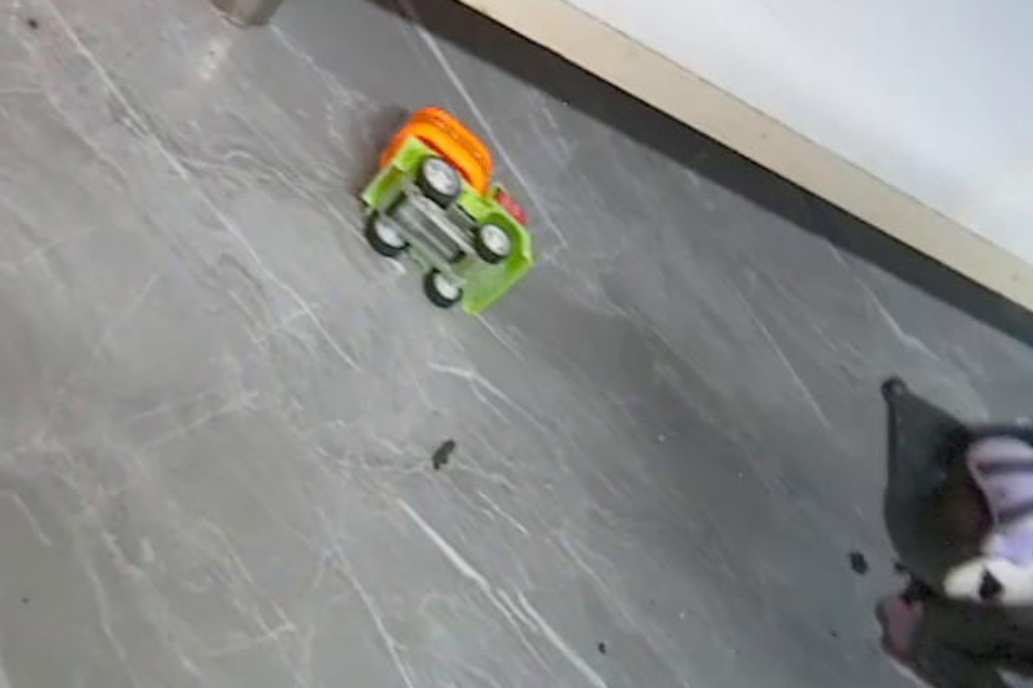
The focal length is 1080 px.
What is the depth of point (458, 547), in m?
0.28
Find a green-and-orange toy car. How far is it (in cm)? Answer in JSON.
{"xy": [448, 223], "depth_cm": 30.0}
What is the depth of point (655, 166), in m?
0.40
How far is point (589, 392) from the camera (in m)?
0.33
